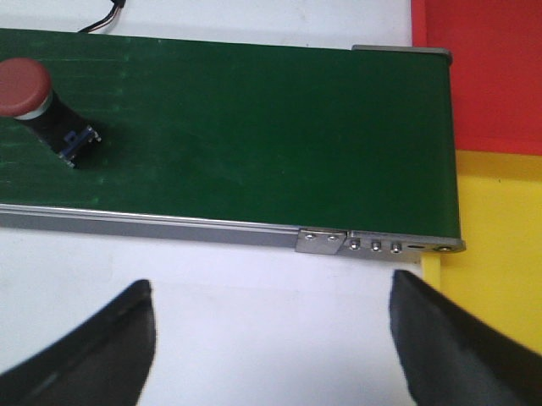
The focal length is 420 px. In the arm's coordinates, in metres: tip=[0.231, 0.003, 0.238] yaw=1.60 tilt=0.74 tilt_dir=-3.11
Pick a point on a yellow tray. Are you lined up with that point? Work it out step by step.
Yellow tray: pixel (500, 245)
Spot straight below the gripper: (281, 343)
Gap right in the image ≈ 0.183 m
Gap up in the image ≈ 0.074 m
Image right, in the arm's axes = (cos(yaw), sin(yaw)) = (cos(1.60), sin(1.60)) = (-0.029, 1.000)
Image up, in the arm's axes = (-sin(yaw), cos(yaw)) = (-1.000, -0.029)
Move = gap right × image right + gap up × image up = 0.183 × (-0.029, 1.000) + 0.074 × (-1.000, -0.029) = (-0.079, 0.181) m
New position = tip + move = (0.231, 0.003) + (-0.079, 0.181) = (0.152, 0.184) m
Distance to move = √((-0.079)² + 0.181²) = 0.197 m
Lined up (within 0.02 m)? 0.197 ≥ 0.02, so no
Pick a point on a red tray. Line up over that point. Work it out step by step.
Red tray: pixel (483, 68)
Spot straight below the gripper: (281, 343)
Gap right in the image ≈ 0.203 m
Gap up in the image ≈ 0.246 m
Image right, in the arm's axes = (cos(yaw), sin(yaw)) = (cos(1.60), sin(1.60)) = (-0.029, 1.000)
Image up, in the arm's axes = (-sin(yaw), cos(yaw)) = (-1.000, -0.029)
Move = gap right × image right + gap up × image up = 0.203 × (-0.029, 1.000) + 0.246 × (-1.000, -0.029) = (-0.252, 0.196) m
New position = tip + move = (0.231, 0.003) + (-0.252, 0.196) = (-0.021, 0.199) m
Distance to move = √((-0.252)² + 0.196²) = 0.319 m
Already lined up (within 0.02 m)? 0.319 ≥ 0.02, so no
